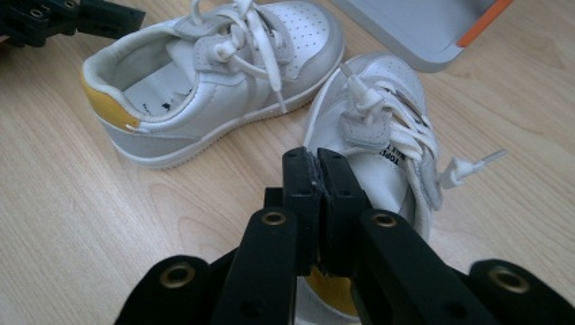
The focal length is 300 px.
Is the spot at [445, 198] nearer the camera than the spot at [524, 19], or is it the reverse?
The spot at [445, 198], it seems.
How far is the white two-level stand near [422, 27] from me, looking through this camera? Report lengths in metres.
It's about 0.222 m away.
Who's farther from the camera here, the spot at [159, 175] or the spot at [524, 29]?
The spot at [524, 29].
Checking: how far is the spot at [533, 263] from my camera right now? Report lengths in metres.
Its depth is about 0.184 m.
